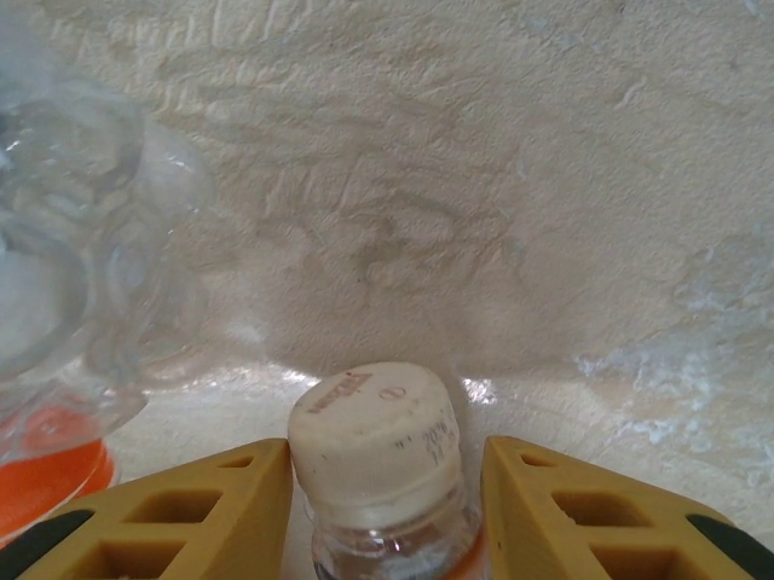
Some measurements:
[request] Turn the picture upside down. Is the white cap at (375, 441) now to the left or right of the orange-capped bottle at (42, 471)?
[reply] left
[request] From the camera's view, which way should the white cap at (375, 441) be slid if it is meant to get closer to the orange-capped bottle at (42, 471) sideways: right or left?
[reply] left
